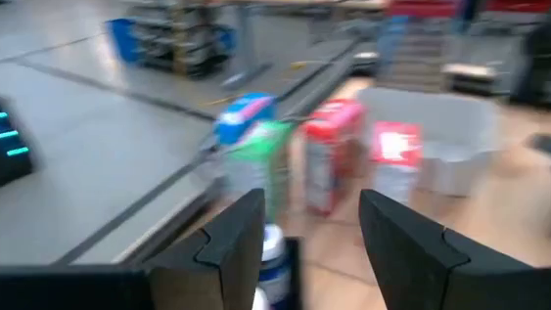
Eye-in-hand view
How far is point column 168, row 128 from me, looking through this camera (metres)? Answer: Close to 2.332 m.
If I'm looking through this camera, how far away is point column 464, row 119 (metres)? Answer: It's about 0.467 m away.
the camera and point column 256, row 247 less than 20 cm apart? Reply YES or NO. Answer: YES
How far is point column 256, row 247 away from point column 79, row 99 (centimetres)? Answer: I'd say 326.8 cm.
